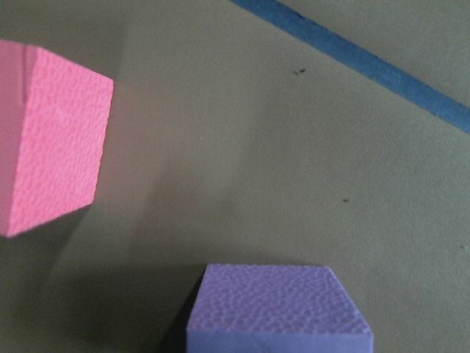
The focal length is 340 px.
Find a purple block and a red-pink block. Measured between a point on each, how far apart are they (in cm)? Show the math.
Purple block: pixel (286, 309), depth ~ 12.2 cm
Red-pink block: pixel (54, 101), depth ~ 11.8 cm
Offset across the image ~ 11.0 cm
Depth offset = 12.2 - 11.8 = 0.4 cm
Total distance = sqrt(offset across the image**2 + depth offset**2) = sqrt(11.0**2 + 0.4**2) = 11.0 cm
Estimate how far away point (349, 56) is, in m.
0.158
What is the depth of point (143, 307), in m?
0.173
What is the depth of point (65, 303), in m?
0.174
